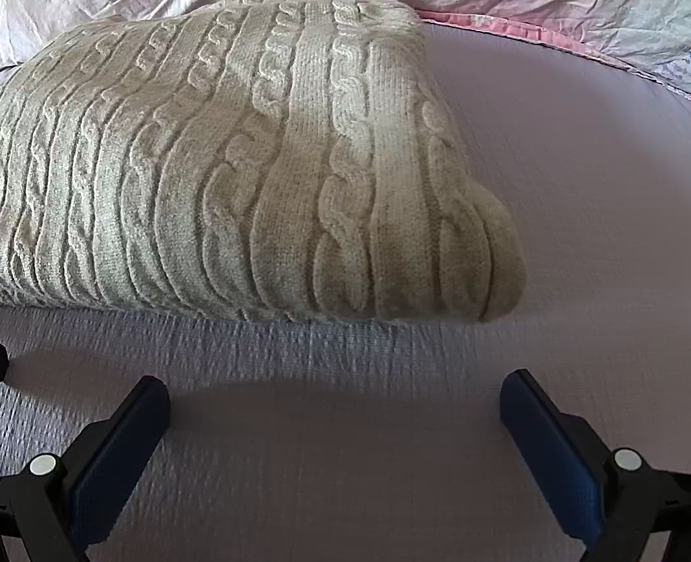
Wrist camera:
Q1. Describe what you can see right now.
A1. A beige cable-knit item, like a folded blanket or a cushion, lies on a greyish-purple fabric surface, with my two gripper fingers in the foreground and some pale, patterned fabric at the back.

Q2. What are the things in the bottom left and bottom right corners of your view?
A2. Those are the fingers of my gripper.

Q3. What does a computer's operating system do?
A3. It manages the computer's hardware and lets other programs run on it.

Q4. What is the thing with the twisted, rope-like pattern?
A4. It's a knitted item that looks like a folded blanket or a cushion.

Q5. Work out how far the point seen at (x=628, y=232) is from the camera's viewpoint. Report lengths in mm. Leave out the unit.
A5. 152

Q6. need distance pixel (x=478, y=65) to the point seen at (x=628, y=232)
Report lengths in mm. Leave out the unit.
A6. 163

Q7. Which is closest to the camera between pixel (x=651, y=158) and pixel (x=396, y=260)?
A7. pixel (x=396, y=260)

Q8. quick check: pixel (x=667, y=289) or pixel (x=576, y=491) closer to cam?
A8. pixel (x=576, y=491)

